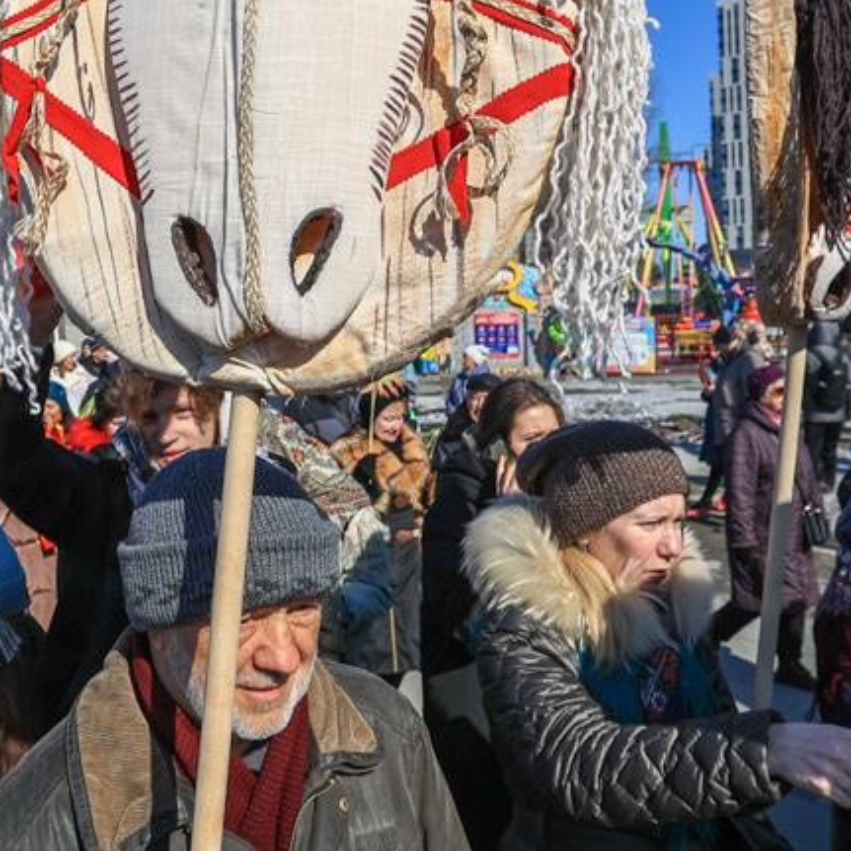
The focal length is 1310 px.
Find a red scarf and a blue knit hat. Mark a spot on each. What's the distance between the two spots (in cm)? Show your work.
Red scarf: pixel (243, 784), depth ≈ 126.9 cm
Blue knit hat: pixel (190, 543), depth ≈ 126.2 cm
Difference across the image ≈ 24.0 cm
Depth difference = 126.9 − 126.2 = 0.7 cm
Straight-line distance = √(difference across the image² + depth difference²) = √(24.0² + 0.7²) = 24.0 cm
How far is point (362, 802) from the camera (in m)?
1.303
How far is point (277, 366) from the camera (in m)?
1.184
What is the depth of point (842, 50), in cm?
141.4
